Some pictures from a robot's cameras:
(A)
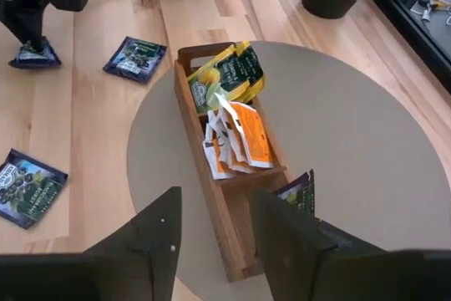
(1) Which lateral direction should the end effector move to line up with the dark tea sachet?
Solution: right
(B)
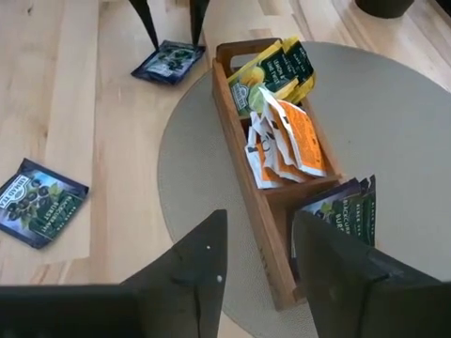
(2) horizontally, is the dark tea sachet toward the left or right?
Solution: left
